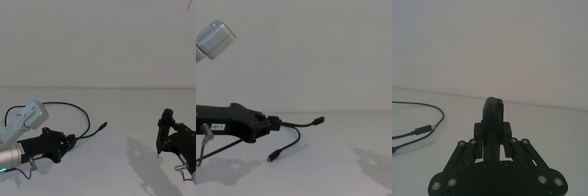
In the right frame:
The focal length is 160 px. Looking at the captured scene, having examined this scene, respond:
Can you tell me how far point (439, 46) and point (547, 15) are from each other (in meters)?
0.355

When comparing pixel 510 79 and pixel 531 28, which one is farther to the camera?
pixel 510 79

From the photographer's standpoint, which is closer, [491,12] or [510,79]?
[491,12]

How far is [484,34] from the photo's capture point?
49.1 centimetres

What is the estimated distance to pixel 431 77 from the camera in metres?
0.618

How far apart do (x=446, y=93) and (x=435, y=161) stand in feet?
1.171

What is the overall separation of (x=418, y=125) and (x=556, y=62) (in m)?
0.429

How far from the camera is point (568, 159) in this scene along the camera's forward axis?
0.322 meters

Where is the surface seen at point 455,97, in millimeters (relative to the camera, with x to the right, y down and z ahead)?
(-124, -1, 580)

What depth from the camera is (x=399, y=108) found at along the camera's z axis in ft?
1.668

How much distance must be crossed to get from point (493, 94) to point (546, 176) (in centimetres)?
48.0

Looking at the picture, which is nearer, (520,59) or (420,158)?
(420,158)

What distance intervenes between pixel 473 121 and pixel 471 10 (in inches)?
12.78

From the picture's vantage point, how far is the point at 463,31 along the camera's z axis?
19.82 inches

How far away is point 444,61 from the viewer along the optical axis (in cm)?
57.2

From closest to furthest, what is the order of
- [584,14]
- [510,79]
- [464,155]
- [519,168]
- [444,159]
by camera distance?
[519,168] → [464,155] → [444,159] → [584,14] → [510,79]

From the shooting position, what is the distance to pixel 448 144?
349 mm

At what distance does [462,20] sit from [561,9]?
278 mm

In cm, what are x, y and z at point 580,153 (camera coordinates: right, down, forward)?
(19.1, 11.6, 33.9)

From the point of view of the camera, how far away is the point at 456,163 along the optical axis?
124 mm

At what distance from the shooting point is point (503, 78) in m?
0.541

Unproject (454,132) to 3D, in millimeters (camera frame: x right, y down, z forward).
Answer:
(-85, 83, 388)

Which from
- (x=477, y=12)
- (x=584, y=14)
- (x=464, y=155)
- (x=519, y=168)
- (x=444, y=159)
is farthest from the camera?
(x=477, y=12)
